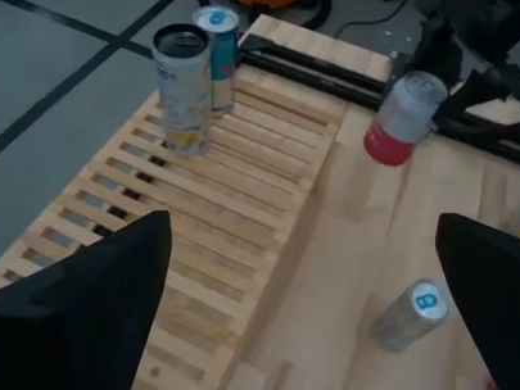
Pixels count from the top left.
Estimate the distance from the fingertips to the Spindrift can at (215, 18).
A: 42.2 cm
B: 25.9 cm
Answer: A
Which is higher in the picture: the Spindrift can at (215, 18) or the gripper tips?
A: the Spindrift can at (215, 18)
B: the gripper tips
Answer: A
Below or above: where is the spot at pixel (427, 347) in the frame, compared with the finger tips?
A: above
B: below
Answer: B
